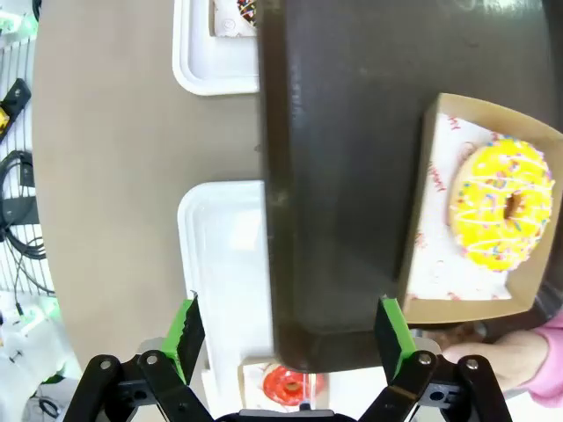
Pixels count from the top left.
- What's the straight distance from the spot at pixel (74, 200) over to the spot at pixel (31, 243) in m?
= 0.307
- Estimate how far the spot at pixel (218, 137) lies from the spot at pixel (26, 260) in the physical scene. Give it in m.
= 0.571
- What is the true 3D distance from the spot at pixel (164, 351) to the spot at pixel (153, 306) in m?
= 0.379
